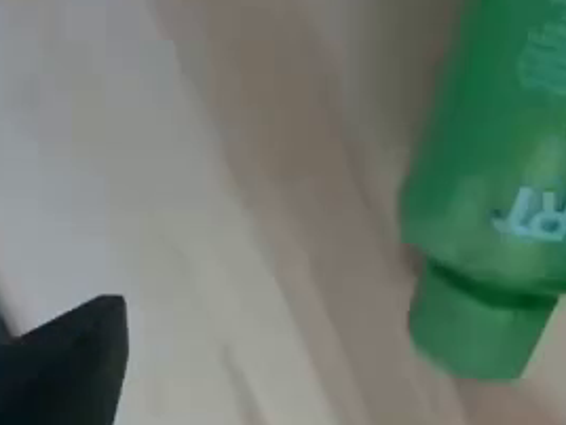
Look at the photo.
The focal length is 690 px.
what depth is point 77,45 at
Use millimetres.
134 millimetres.

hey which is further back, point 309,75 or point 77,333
Point 309,75.

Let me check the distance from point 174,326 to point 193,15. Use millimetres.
67 millimetres.

